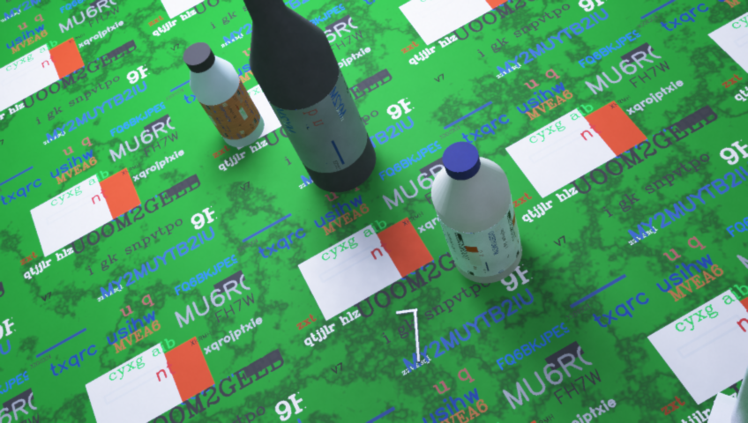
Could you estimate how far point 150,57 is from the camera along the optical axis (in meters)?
1.132

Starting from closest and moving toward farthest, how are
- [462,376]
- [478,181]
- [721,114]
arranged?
[478,181]
[462,376]
[721,114]

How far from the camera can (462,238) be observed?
31.35 inches

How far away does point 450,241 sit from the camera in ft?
2.694

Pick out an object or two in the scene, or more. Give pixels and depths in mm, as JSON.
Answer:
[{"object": "hex key", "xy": [415, 330], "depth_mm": 858}]

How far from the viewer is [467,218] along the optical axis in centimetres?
76.7

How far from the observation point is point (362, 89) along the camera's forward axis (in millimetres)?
1026

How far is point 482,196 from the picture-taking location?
759 mm

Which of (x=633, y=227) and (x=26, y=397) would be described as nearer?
(x=633, y=227)

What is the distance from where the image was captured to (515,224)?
82.6cm

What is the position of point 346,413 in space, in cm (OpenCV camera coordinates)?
(-2.6, 18.8, 83.7)

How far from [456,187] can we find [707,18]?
0.400 meters

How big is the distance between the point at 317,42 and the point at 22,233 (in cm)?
45.9

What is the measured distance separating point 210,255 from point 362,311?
0.187 meters

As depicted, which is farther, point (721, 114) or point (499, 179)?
point (721, 114)

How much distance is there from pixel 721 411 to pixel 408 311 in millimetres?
348

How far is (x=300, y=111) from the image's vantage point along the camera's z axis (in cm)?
83.9

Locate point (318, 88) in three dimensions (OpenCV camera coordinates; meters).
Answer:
(-0.050, -0.112, 0.823)
